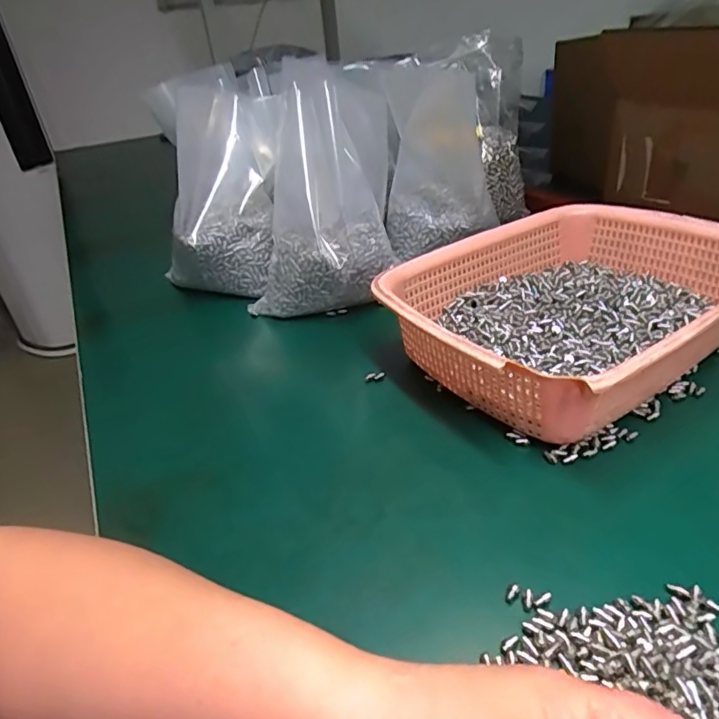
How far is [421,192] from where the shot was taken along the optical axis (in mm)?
622

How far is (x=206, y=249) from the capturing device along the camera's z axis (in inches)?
21.59

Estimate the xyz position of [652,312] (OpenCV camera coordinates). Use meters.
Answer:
(0.241, -0.038, 0.433)

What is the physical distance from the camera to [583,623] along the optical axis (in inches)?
9.97

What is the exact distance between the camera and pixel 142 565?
24.4cm

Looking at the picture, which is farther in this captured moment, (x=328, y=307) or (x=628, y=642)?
(x=328, y=307)

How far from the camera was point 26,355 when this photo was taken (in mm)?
2283

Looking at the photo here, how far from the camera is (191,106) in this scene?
50.5 cm

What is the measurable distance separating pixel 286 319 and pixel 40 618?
0.365m

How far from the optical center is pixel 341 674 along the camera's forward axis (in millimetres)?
182

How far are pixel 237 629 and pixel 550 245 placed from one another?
1.548 ft

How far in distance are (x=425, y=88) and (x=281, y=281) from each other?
0.772 feet

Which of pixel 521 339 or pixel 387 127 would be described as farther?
pixel 387 127

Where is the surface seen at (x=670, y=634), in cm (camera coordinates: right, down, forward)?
(14.2, 12.6, 24.1)

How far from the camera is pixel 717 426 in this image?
37.1cm

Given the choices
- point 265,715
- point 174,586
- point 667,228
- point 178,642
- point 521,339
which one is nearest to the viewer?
point 265,715

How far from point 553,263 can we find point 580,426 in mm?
262

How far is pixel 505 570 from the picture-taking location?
0.288 m

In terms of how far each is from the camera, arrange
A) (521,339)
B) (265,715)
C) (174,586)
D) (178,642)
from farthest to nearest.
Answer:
(521,339)
(174,586)
(178,642)
(265,715)

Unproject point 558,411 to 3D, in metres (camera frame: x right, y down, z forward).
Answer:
(0.124, 0.032, 0.328)

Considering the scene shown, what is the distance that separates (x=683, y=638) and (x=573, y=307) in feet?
0.908

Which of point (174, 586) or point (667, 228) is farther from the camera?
point (667, 228)

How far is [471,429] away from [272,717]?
24.3 cm
